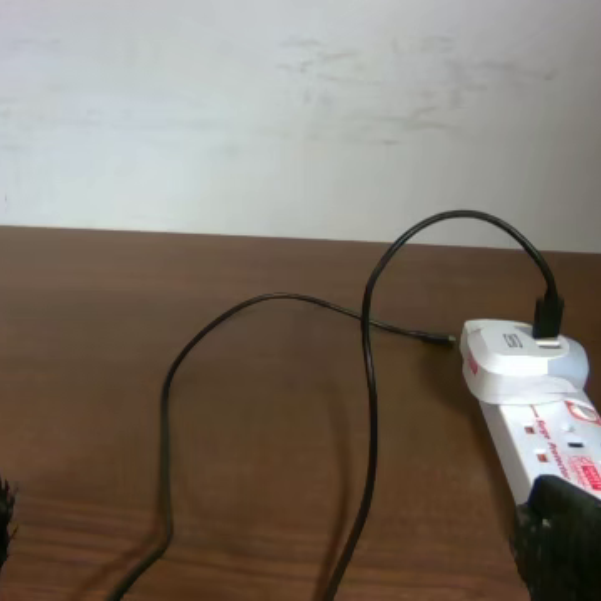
fingertip plane to the slack charger at pixel <371, 401> - 25 cm.
left or right the slack charger at pixel <371, 401> - Right.
